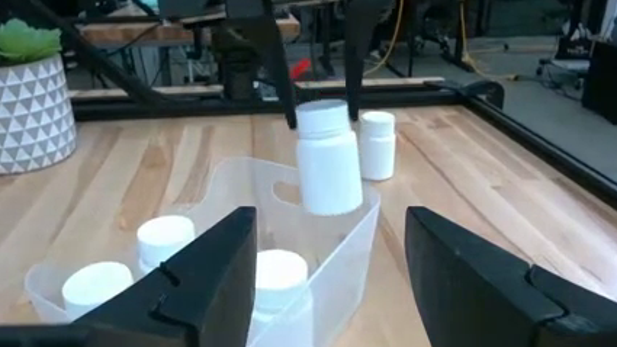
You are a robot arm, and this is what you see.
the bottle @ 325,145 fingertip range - 186 millimeters
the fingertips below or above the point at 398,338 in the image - above
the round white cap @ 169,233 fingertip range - 210 millimeters
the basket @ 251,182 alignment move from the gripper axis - left by 48 millimeters; down by 100 millimeters
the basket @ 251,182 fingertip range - 280 millimeters
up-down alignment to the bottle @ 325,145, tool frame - down by 42 millimeters
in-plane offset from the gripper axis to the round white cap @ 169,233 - left by 91 millimeters; down by 94 millimeters
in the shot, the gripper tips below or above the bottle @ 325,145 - below
